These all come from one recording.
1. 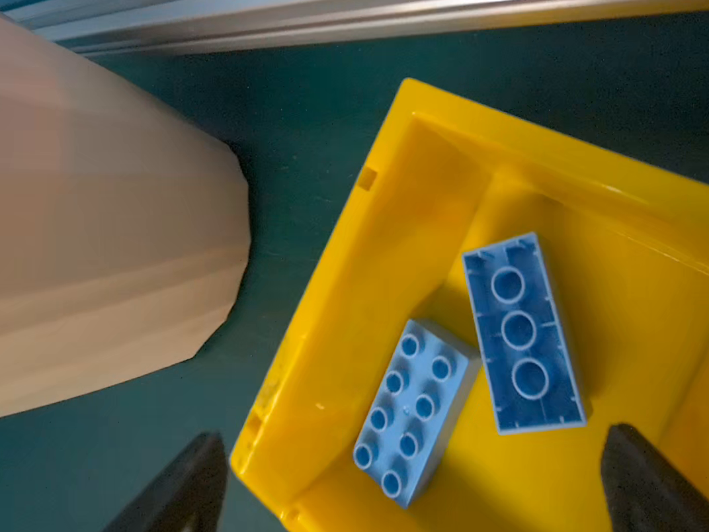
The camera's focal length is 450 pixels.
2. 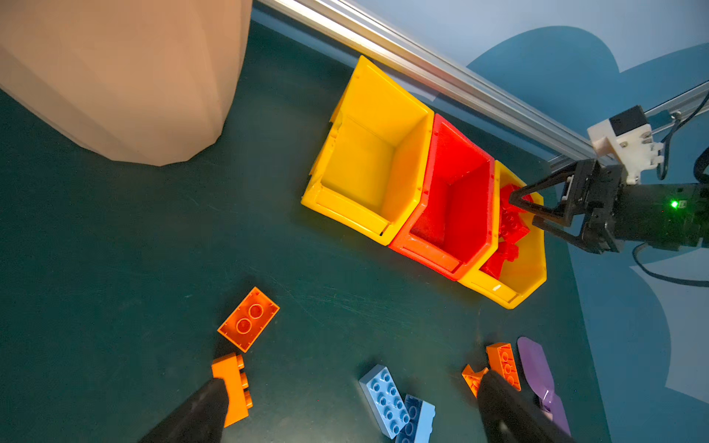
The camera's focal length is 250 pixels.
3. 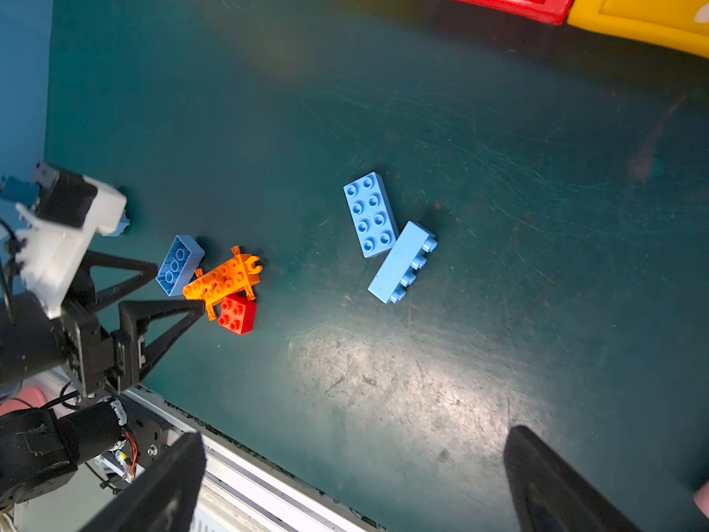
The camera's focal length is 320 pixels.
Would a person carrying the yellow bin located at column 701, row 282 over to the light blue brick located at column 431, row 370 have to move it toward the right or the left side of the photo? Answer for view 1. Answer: left
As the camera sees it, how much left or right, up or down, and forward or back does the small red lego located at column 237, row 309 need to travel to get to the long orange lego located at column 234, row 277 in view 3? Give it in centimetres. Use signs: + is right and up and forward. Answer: (-0.5, +3.2, +0.4)
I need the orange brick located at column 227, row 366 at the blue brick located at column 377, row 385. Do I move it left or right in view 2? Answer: right
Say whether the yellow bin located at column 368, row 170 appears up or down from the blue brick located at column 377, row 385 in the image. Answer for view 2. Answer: up
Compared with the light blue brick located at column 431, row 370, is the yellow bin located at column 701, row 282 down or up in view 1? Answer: up
